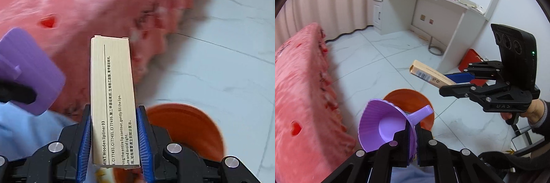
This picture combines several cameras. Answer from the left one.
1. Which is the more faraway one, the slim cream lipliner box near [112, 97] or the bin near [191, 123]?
The bin.
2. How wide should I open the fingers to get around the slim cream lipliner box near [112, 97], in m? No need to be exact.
0.03 m.
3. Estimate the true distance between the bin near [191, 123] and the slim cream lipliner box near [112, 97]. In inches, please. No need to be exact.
14 in.
